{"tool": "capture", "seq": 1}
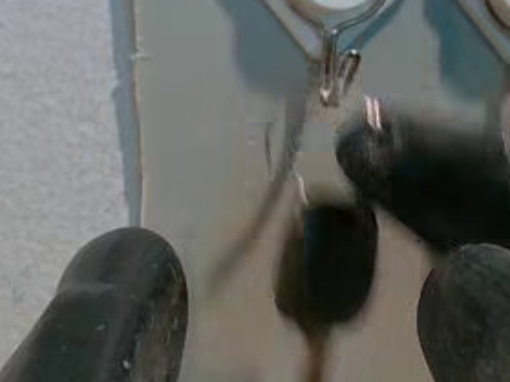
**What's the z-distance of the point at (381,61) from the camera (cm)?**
20.6

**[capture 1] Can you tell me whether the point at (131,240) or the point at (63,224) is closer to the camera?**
point at (131,240)

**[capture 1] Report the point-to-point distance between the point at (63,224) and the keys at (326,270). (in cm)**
7.3

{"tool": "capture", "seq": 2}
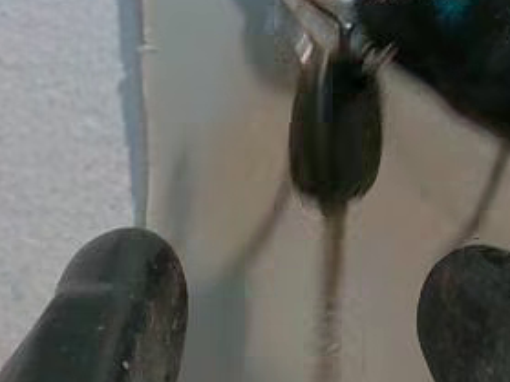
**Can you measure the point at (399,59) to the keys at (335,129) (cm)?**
2.4

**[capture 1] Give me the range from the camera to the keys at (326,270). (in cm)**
21.0

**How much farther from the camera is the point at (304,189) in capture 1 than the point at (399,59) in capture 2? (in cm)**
5.8

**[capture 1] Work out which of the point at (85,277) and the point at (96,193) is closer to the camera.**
point at (85,277)

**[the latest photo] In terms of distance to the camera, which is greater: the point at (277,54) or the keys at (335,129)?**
point at (277,54)

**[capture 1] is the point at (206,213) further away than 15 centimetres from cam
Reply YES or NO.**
YES

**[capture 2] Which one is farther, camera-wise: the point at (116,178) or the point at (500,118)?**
point at (116,178)

